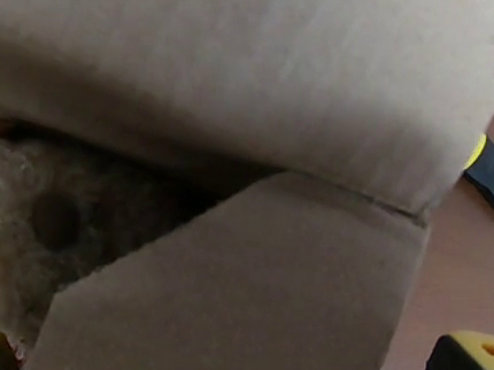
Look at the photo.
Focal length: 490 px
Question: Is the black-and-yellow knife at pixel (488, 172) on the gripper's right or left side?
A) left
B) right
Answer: B

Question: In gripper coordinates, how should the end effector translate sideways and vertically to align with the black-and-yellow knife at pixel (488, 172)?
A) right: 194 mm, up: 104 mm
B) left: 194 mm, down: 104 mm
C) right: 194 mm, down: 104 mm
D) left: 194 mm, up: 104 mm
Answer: C

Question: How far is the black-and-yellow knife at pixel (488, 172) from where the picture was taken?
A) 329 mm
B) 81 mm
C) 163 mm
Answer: A

